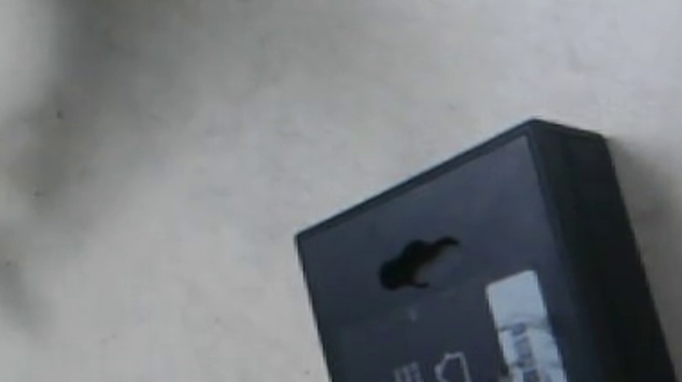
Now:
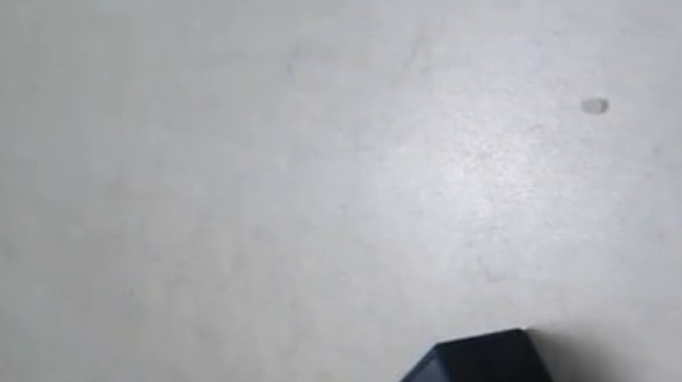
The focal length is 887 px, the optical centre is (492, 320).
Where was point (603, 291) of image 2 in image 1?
out of view
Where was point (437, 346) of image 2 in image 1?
[531, 122]
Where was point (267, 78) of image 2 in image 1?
out of view
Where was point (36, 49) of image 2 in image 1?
out of view
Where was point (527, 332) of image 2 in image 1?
[607, 141]
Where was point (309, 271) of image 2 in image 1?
[299, 2]
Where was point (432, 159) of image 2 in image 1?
out of view
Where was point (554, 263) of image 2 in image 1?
[669, 68]
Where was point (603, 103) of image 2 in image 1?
out of view
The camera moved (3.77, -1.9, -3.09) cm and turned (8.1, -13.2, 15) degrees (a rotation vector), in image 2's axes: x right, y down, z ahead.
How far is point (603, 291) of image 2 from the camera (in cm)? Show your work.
In image 1: out of view, so can't triangulate
Depth by eye ≈ 15.6 cm
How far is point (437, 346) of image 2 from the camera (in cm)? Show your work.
In image 1: (531, 122)
Lens distortion: small
With the camera's turn undone = (531, 122) rotated by (-8.1, 13.2, -15) degrees = (699, 215)
Disparity in x = 699 − 437 = 262 px
Pixels from centre = 699 − 492 = 207 px
Depth = (focal length × move right − pixels from centre × move ahead) / disparity = (887 × 3.77 − 207 × (-3.09)) / 262 = (3343.99 − (-639.63)) / 262 = 3983.62 / 262 = 15.2 cm
